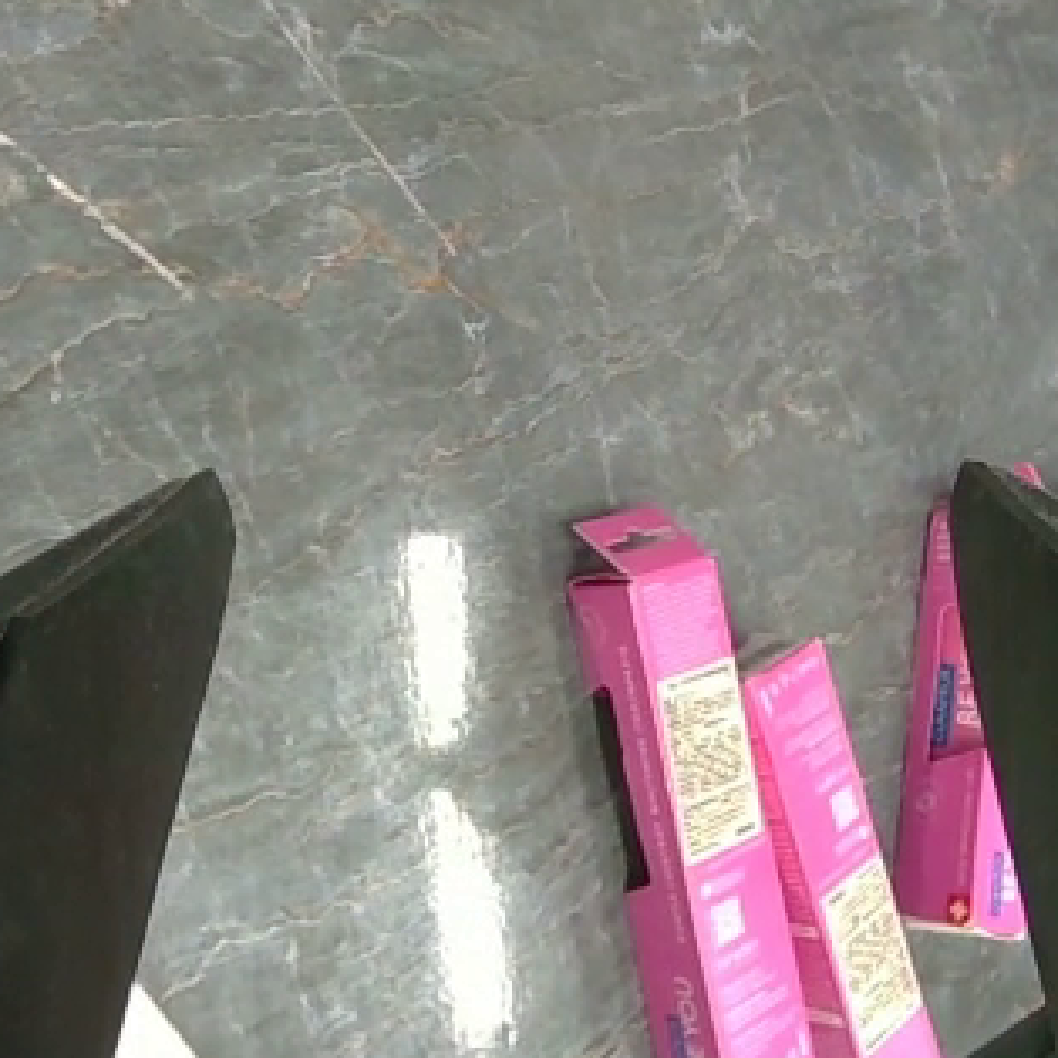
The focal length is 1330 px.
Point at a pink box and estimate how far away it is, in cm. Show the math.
Location: (705, 904)
Endpoints: (624, 829), (759, 801)
Apparent size = sqrt((759 - 624)^2 + (829 - 801)^2) = 138 px
True size: about 4.2 cm
Distance = focal length * true size / apparent size = 1330 * 4.2 / 138 = 40.5 cm
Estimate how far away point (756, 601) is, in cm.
46.9
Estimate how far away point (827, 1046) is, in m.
0.423
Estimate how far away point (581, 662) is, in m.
0.409
